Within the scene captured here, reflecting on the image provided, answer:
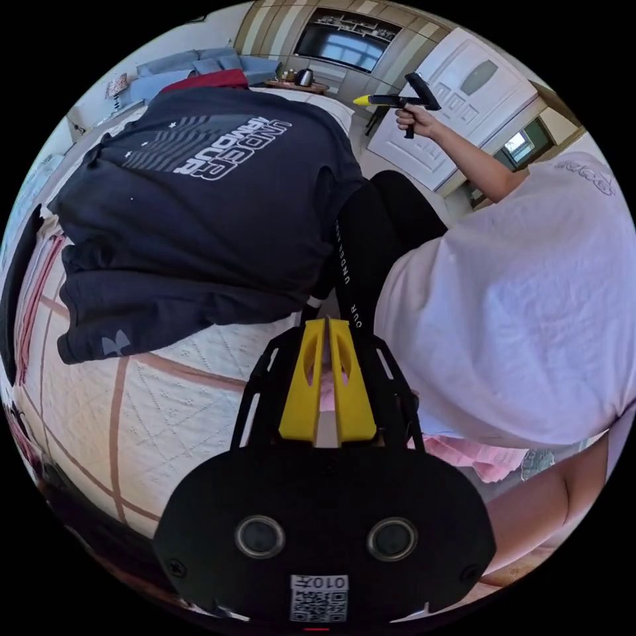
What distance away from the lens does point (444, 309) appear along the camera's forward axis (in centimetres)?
18.1

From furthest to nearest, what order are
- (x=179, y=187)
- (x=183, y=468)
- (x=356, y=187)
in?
(x=356, y=187), (x=179, y=187), (x=183, y=468)

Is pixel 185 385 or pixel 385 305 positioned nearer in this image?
pixel 185 385

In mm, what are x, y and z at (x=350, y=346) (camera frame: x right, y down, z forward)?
(16, 11, 100)

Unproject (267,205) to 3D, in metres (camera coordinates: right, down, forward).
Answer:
(-0.065, -0.151, 0.201)

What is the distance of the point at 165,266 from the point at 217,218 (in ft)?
0.258

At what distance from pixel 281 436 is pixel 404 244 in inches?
14.53

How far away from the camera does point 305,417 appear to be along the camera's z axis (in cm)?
6.7

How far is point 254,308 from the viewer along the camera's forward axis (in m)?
0.181

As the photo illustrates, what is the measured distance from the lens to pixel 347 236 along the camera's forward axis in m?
0.338

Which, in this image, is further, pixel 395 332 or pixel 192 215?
pixel 395 332

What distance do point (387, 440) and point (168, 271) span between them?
21.1 centimetres

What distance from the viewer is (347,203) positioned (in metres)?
0.348

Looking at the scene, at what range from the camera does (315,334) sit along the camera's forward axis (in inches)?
4.29

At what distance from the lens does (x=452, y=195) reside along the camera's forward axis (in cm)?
177.5

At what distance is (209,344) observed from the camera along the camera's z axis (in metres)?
0.147

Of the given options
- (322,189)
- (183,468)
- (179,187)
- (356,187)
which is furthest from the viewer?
(356,187)

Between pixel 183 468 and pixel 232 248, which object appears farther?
pixel 232 248

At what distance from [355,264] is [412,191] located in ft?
0.966

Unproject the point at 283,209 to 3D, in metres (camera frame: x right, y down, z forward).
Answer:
(-0.048, -0.149, 0.212)

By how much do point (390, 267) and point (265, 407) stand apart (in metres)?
0.295

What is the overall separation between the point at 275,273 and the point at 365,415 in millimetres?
182

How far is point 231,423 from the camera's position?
5.71 inches
